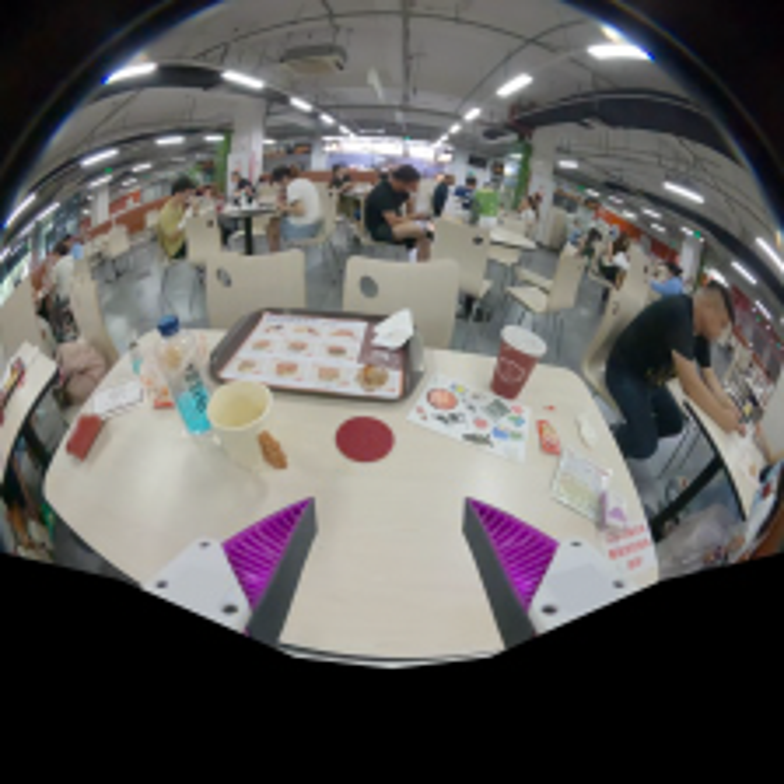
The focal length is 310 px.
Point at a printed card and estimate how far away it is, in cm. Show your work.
Position in the image: (467, 414)
Opposite edges: (420, 396), (525, 435)
Apparent size = sqrt((525 - 420)^2 + (435 - 396)^2) = 112 px
Real size ≈ 20.6 cm
Distance from the camera = focal length * real size / apparent size = 310 * 20.6 / 112 = 57.0 cm
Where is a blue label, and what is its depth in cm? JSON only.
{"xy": [190, 383], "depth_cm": 35.8}
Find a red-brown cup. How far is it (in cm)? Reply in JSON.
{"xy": [519, 358], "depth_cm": 51.0}
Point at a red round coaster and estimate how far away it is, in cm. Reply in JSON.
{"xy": [365, 439], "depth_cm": 47.0}
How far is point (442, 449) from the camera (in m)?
0.471
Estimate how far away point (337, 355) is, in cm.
61.2
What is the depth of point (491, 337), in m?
2.380
